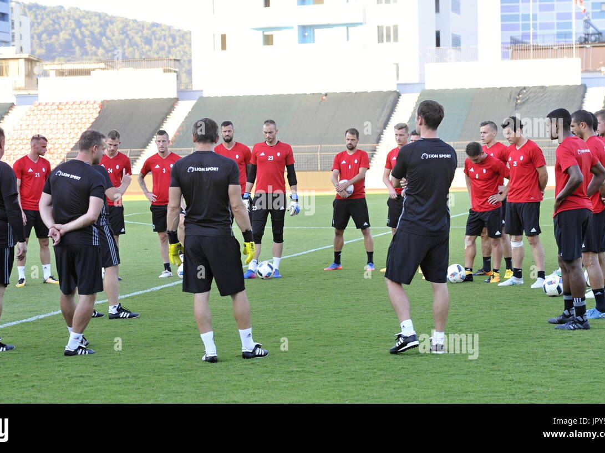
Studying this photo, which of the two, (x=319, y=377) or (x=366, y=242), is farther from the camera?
(x=366, y=242)

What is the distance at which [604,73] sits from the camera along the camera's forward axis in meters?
50.7

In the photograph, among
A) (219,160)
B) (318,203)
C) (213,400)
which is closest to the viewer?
(213,400)

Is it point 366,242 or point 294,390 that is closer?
point 294,390

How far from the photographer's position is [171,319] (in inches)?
376

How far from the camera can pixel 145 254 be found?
16762 millimetres

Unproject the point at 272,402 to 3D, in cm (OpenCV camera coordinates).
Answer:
(-22, 130, 598)

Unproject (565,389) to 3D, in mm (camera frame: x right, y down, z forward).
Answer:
(1995, 1237, 6208)

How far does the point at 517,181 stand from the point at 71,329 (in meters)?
6.47

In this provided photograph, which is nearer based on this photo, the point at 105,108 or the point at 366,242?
the point at 366,242

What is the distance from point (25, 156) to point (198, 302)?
6.39 meters

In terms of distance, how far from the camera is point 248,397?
6126 mm

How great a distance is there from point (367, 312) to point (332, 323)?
812 millimetres

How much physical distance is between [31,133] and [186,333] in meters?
48.3

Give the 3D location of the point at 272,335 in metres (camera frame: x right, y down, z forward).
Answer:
(-0.32, 1.16, 8.59)

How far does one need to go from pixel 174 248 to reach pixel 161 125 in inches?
1754

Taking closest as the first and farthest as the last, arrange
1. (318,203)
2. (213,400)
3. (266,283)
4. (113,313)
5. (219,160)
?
1. (213,400)
2. (219,160)
3. (113,313)
4. (266,283)
5. (318,203)

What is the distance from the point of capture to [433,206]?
24.5ft

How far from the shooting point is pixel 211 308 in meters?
10.3

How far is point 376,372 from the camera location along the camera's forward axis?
6.87 metres

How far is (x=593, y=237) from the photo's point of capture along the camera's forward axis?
900 cm

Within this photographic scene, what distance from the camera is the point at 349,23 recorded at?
61402 millimetres

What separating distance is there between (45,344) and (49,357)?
0.67 m
